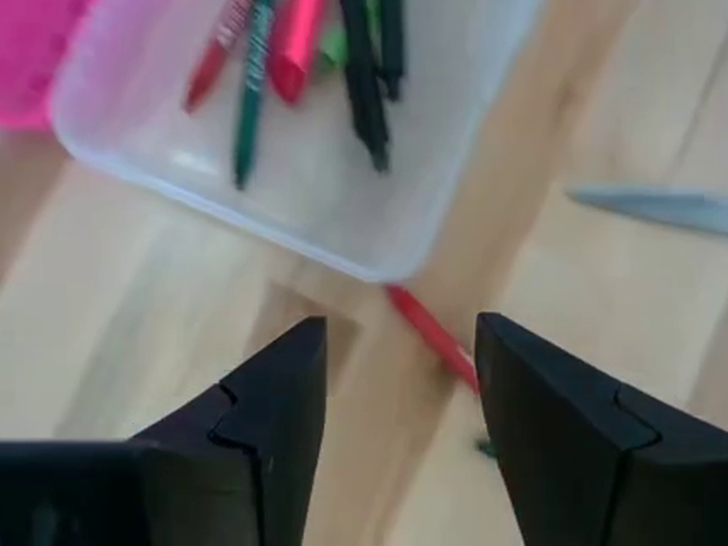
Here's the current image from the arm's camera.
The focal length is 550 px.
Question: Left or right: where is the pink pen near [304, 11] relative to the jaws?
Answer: left

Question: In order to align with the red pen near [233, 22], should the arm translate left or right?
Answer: left

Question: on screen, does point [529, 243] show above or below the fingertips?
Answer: above

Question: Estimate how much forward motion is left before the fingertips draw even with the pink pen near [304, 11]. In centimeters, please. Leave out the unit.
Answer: 12.8

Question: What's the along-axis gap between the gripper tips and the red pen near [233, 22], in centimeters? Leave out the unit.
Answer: 13.0

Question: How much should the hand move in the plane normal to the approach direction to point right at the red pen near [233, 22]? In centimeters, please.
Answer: 5.7 to the left / 6.4 up

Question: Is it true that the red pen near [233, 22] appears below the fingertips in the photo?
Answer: no

